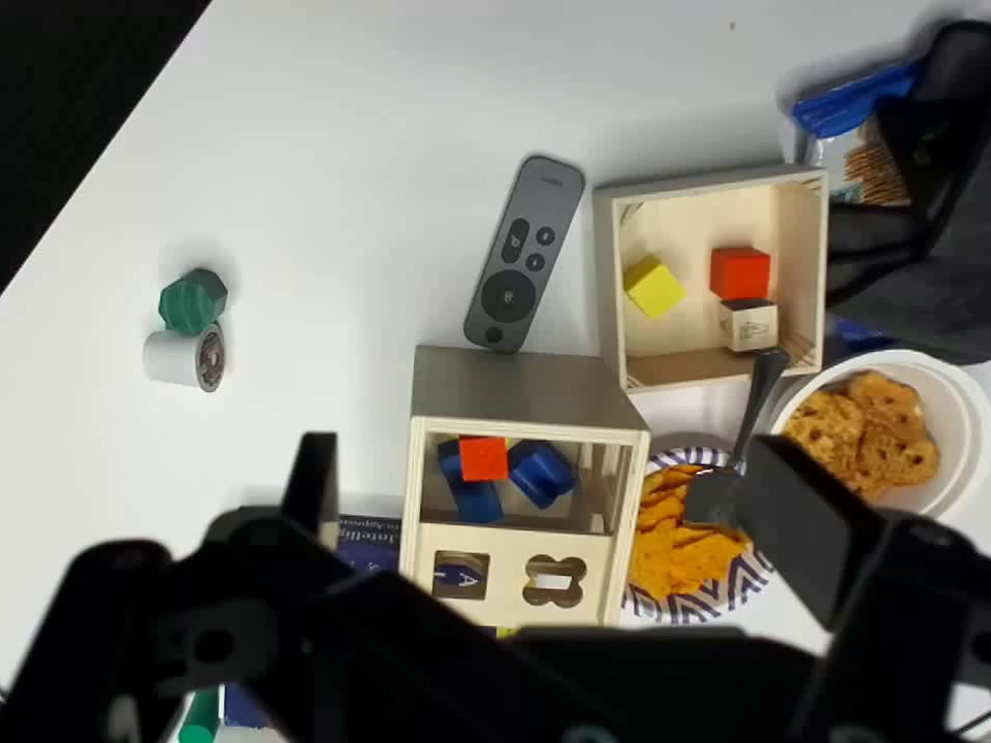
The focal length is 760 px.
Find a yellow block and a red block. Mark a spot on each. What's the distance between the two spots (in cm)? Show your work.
Yellow block: pixel (652, 287), depth: about 51.8 cm
Red block: pixel (740, 264), depth: about 51.2 cm
Offset across the image: about 5.9 cm
Depth offset = 51.8 - 51.2 = 0.6 cm
Distance = sqrt(offset across the image^2 + depth offset^2) = sqrt(5.9^2 + 0.6^2) = 5.9 cm
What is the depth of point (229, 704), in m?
0.65
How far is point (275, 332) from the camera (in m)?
0.57
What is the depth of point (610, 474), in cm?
47.5
